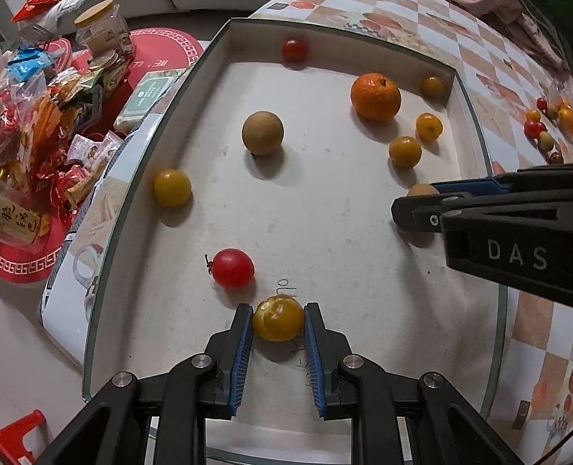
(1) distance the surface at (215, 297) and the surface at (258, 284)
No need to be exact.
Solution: 1 inch
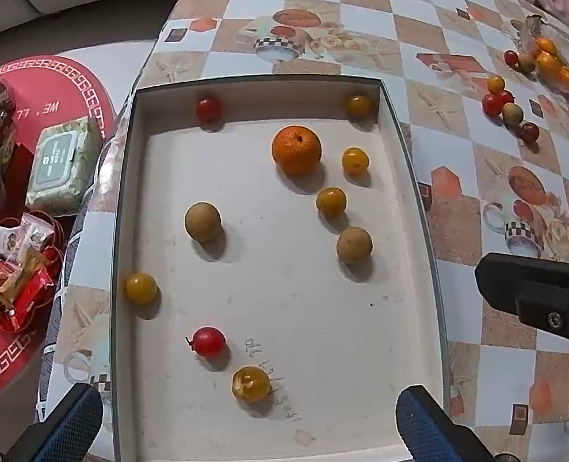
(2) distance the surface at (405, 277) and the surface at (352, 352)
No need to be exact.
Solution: 3 inches
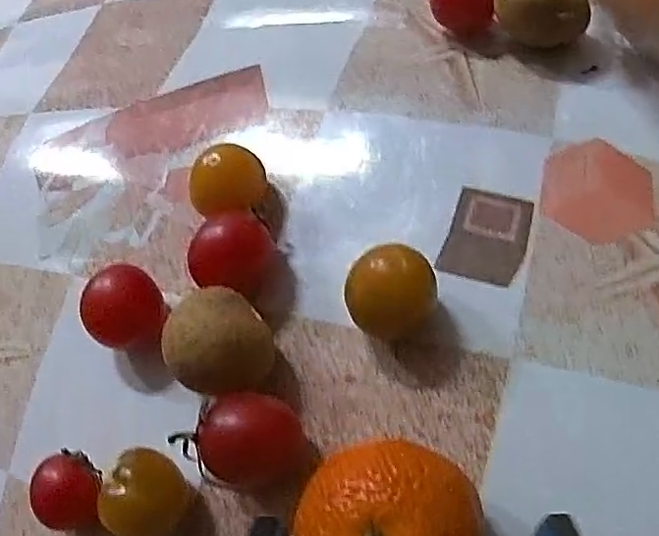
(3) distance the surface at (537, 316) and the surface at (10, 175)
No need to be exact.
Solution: 8 inches
